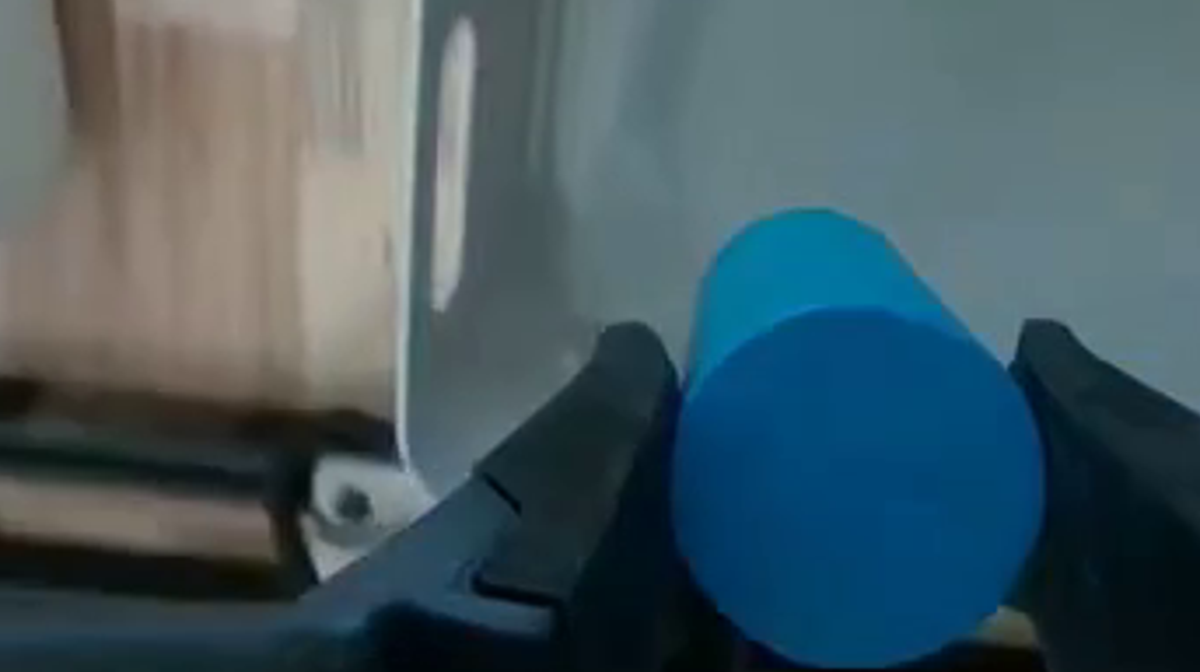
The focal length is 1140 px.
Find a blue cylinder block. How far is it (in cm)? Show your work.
Location: (848, 467)
Opposite edges: (680, 439), (1037, 439)
Apparent size = 1037 - 680 = 357 px
Real size ≈ 2.7 cm
Depth = focal length × real size / apparent size = 1140 × 2.7 / 357 = 8.6 cm
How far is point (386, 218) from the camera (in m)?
0.29
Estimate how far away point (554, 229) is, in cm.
28.6
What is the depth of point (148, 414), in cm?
29.9
